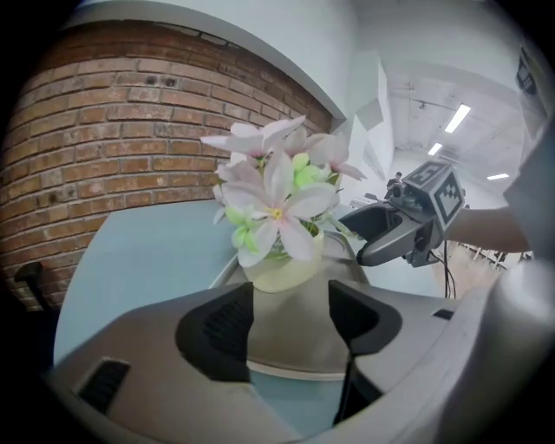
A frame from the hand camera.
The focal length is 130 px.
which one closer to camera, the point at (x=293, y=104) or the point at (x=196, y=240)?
the point at (x=196, y=240)
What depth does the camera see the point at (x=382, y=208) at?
19.1 cm
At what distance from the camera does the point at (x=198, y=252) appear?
21.6 cm
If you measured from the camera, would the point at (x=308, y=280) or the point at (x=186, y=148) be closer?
the point at (x=308, y=280)
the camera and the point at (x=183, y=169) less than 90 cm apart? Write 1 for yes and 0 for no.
1
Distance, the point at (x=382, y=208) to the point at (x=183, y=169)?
59.6 cm
